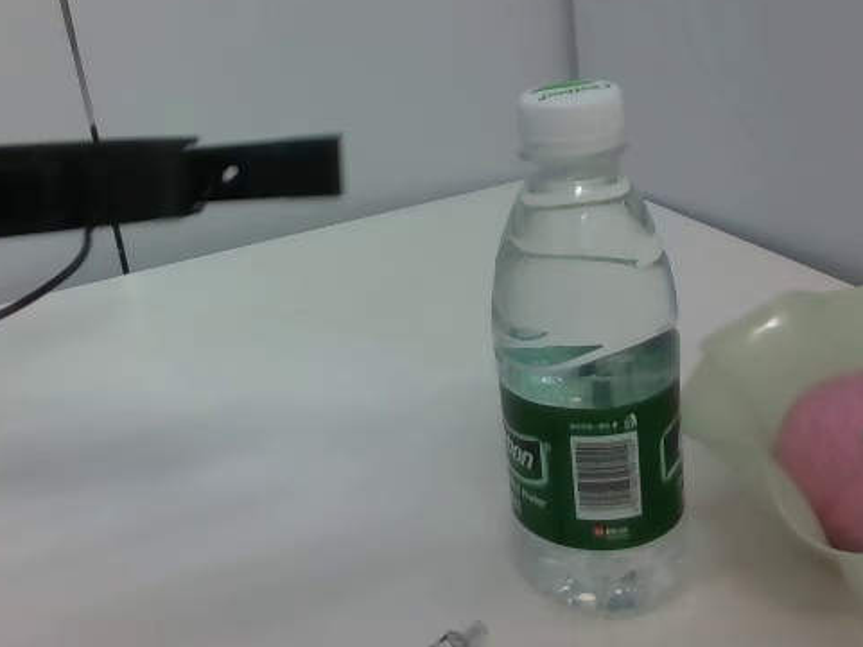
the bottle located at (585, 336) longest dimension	0.179 m
